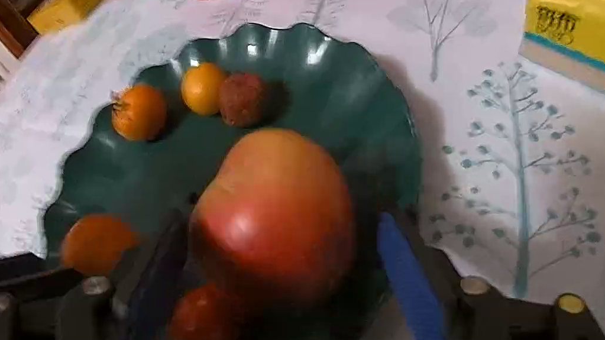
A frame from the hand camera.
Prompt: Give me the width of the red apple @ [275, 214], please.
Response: 0.058 meters.

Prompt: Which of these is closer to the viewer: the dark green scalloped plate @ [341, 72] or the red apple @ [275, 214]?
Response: The red apple.

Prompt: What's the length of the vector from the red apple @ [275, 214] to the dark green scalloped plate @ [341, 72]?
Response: 0.113 meters.

